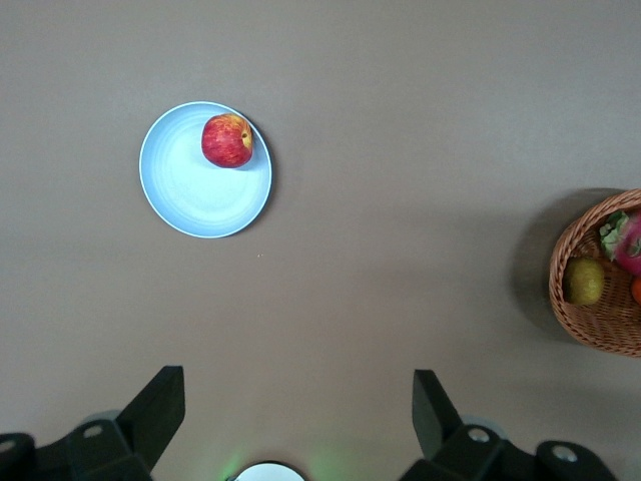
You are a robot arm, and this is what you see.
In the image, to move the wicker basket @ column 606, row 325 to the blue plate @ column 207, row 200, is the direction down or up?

Up

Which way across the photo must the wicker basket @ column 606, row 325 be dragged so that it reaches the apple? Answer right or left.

Left

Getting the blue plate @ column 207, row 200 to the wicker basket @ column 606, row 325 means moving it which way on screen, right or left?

Right

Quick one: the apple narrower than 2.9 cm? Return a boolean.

False

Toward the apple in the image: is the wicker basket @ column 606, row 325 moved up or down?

Up

